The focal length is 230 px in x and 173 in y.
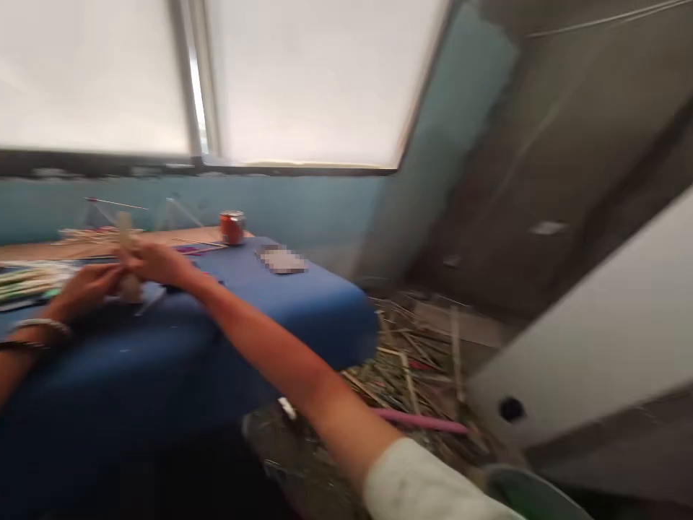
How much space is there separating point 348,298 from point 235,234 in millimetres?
356

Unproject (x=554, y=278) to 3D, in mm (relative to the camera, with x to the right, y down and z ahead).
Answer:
(1222, 151, 1829)

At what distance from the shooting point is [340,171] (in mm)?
1064

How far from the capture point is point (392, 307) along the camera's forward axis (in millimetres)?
1420

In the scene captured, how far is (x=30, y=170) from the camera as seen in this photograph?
0.384 m

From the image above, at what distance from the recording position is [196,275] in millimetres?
284

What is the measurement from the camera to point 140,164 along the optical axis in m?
0.504

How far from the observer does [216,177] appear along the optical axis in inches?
26.69

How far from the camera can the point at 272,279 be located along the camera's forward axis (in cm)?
41.2

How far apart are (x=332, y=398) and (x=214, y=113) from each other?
0.894 meters

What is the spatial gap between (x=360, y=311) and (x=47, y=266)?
573 millimetres

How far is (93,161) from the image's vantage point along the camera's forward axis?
0.445 m

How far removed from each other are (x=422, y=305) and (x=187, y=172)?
1617 millimetres

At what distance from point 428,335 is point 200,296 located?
146.2 cm

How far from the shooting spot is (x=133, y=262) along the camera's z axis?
25.2 cm

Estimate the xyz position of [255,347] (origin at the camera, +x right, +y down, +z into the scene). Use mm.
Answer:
(-108, 141, 257)

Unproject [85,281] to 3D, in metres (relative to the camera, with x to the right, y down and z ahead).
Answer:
(-0.346, 0.039, 0.226)
